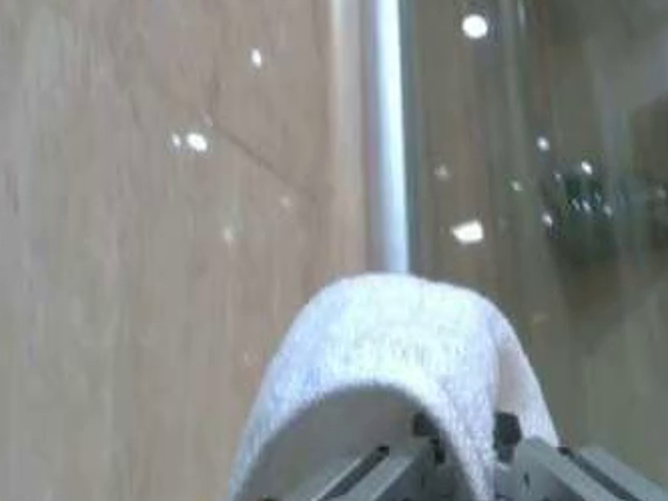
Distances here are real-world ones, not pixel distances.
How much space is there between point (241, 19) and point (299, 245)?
0.130 metres

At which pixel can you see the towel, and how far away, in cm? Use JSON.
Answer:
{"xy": [382, 359], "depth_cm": 17.6}

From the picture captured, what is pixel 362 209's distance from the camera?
57.7cm

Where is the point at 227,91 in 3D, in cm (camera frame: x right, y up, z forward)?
(-7.0, 8.2, 45.4)

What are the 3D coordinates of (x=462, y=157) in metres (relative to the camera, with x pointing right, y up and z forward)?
(0.122, 0.066, 0.604)

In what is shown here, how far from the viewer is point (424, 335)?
0.607 feet

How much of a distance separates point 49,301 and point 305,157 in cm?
23.4

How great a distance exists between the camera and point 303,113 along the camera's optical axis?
52.6 centimetres

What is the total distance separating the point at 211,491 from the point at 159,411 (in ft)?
0.159

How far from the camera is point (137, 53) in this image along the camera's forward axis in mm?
394

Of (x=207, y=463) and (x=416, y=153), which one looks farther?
(x=416, y=153)

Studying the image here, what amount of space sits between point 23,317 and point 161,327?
76 millimetres

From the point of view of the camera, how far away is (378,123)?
2.014 ft

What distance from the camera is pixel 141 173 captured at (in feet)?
1.253

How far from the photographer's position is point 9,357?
0.306 meters

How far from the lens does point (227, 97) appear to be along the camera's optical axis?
17.83 inches

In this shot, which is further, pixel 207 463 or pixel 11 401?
pixel 207 463
